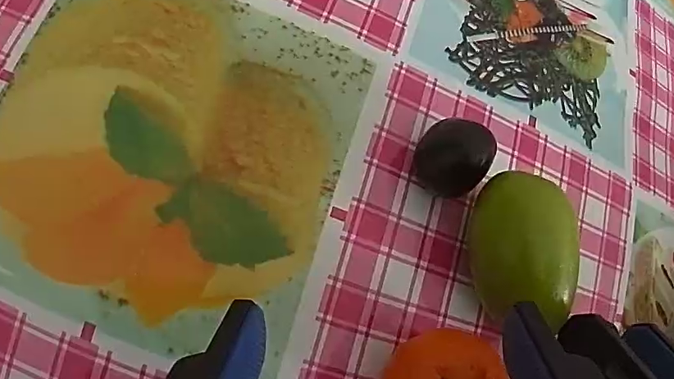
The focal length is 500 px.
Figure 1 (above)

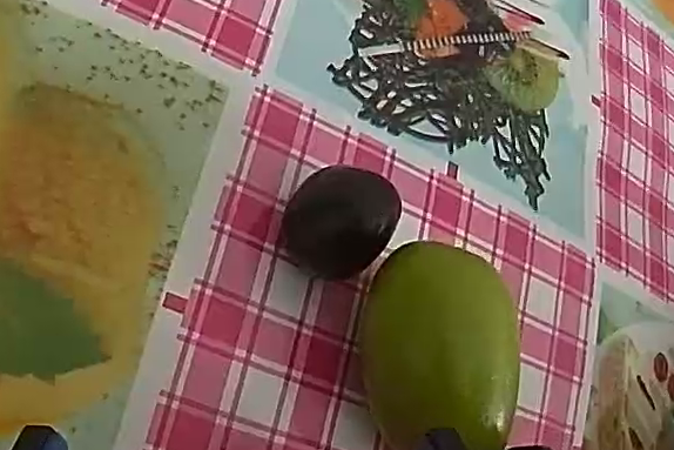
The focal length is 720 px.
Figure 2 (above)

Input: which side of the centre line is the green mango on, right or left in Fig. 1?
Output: right
